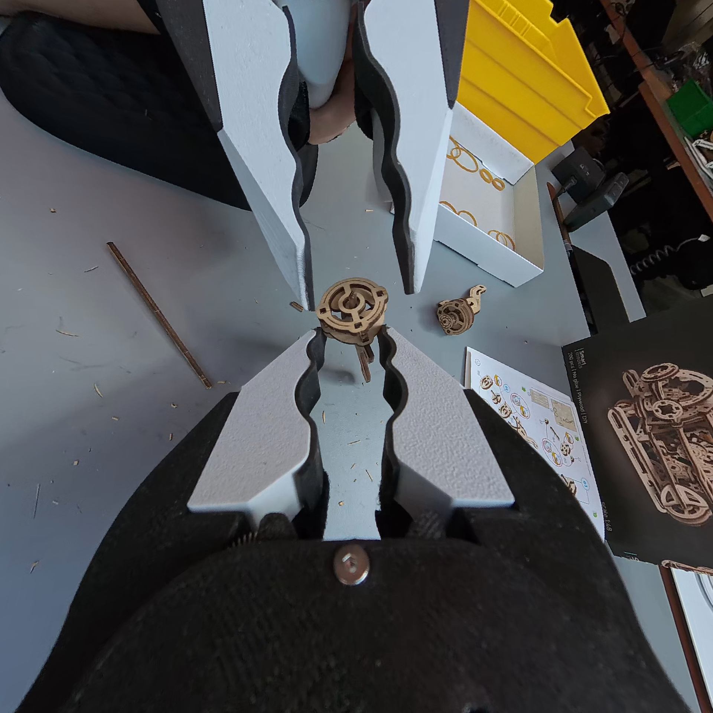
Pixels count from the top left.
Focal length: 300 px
In this image, the depth of the grey table at (116, 386) is roughly 151 millimetres.
Out of the round wooden gear-like assembly at (352, 306) and the thin wooden stick at (158, 314), closest to the camera is the round wooden gear-like assembly.
Of the surface at (64, 28) and the surface at (695, 369), the one nearer the lens is the surface at (64, 28).
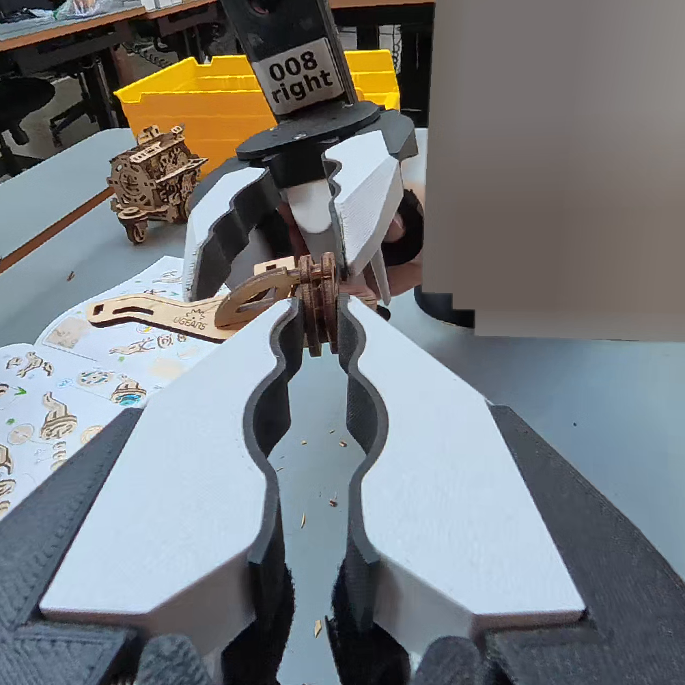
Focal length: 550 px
In this image, the depth of the grey table at (591, 443) is roughly 300 millimetres.
Out of the finished model at (155, 179) and the surface at (580, 511), closest to the camera is the surface at (580, 511).
Of the wooden wheel assembly at (315, 281) and the surface at (29, 612), the one nearer the lens is the surface at (29, 612).
